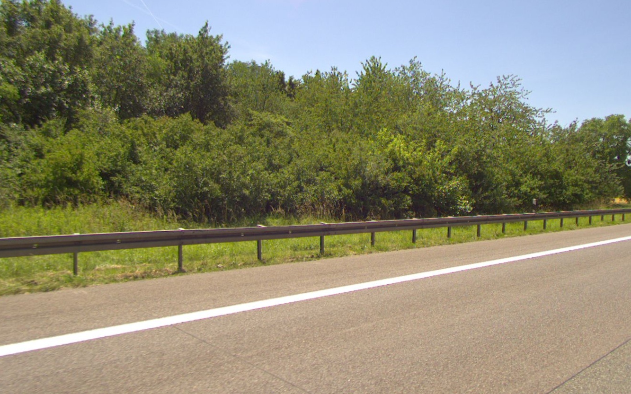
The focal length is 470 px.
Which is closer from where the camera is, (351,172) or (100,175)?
(100,175)

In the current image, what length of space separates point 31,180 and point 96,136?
4.65m

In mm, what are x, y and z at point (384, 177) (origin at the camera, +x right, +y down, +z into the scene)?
(2879, -810, 19863)

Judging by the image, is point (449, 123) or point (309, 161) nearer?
point (309, 161)

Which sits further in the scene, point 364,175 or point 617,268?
point 364,175

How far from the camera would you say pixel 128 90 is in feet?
82.9

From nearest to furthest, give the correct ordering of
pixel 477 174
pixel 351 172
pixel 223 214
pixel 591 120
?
pixel 223 214, pixel 351 172, pixel 477 174, pixel 591 120

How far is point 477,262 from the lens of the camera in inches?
419

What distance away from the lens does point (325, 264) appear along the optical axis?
9785 millimetres

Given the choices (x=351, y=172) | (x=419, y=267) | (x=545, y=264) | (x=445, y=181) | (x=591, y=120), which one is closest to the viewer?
(x=419, y=267)

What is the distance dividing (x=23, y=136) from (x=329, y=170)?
40.9ft

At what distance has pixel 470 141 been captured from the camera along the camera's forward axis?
28.6m

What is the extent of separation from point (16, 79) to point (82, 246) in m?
16.5

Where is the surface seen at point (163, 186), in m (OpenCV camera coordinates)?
(-4.77, -0.32, 14.60)

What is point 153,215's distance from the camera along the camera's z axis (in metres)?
14.8

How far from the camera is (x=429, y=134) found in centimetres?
2706

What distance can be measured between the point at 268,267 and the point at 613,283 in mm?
6090

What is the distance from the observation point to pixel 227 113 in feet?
99.2

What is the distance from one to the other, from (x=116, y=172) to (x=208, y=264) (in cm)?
923

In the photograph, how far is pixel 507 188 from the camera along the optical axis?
28.2 meters

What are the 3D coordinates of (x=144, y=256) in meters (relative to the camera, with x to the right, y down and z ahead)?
(-3.94, 1.32, 10.76)

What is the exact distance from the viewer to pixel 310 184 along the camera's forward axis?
19.3m

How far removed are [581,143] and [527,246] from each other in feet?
130
